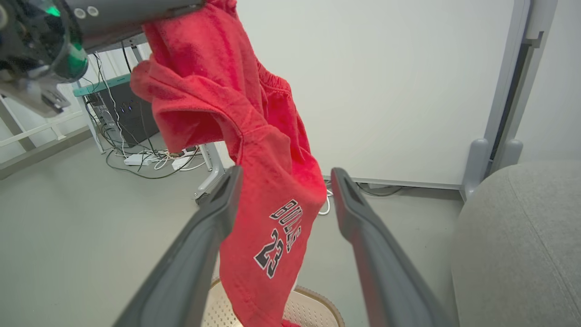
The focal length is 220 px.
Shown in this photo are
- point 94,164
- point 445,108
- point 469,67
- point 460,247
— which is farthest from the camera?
point 94,164

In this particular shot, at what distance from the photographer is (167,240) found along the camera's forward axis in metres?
0.806

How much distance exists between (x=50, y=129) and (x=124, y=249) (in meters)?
2.086

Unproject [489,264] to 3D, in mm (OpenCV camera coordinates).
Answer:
(271, 140, 285)

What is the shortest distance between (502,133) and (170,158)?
1553 millimetres

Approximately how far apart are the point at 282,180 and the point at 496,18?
635mm

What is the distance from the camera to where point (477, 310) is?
11.44 inches

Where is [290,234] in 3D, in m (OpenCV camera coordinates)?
(0.001, 0.060, 0.180)

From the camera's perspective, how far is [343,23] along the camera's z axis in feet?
1.859

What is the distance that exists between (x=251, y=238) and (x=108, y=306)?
77.3cm

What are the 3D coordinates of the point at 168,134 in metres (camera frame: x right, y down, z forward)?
(-0.078, -0.017, 0.142)

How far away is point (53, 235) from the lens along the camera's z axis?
942 mm

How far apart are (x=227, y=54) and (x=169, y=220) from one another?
934mm

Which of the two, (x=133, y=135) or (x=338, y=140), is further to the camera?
(x=133, y=135)

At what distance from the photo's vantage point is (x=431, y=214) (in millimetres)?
708

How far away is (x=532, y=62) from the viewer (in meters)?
0.467

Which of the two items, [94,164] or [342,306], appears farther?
[94,164]

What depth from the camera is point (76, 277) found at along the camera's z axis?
716 millimetres

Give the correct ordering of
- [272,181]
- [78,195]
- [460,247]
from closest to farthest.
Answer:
[272,181], [460,247], [78,195]

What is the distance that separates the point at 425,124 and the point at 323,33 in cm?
38.4

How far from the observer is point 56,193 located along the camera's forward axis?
1.282 m

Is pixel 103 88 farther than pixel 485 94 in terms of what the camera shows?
Yes

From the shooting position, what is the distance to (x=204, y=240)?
0.231ft
